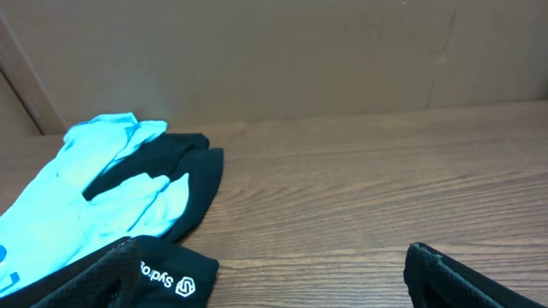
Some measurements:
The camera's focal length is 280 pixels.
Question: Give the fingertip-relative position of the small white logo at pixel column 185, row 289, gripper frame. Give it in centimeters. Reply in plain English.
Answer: Using the gripper's own axes, the move from the fingertips to the small white logo at pixel column 185, row 289 is 8.2 centimeters left, 15.0 centimeters down and 10.2 centimeters forward.

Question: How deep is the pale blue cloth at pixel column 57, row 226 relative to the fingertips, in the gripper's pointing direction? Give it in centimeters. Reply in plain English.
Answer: The remaining forward travel before the fingers are even with the pale blue cloth is 19.2 centimeters.

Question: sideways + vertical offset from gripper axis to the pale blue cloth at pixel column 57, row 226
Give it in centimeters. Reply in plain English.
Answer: To line the gripper up with the pale blue cloth at pixel column 57, row 226 in its own frame, it should move 26.5 centimeters left and 15.5 centimeters down.

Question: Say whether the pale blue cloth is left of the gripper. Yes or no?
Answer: yes

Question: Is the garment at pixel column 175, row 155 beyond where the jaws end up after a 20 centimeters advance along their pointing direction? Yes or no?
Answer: yes

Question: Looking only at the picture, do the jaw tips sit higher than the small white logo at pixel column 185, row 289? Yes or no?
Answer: Yes.

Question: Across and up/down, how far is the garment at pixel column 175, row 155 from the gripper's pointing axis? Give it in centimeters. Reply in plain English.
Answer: Aligning the claw with the garment at pixel column 175, row 155 in the end effector's frame takes 17.1 centimeters left and 13.9 centimeters down.

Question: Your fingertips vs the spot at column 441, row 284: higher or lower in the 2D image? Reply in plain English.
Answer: In the 2D image, the fingertips appear higher than the spot at column 441, row 284.

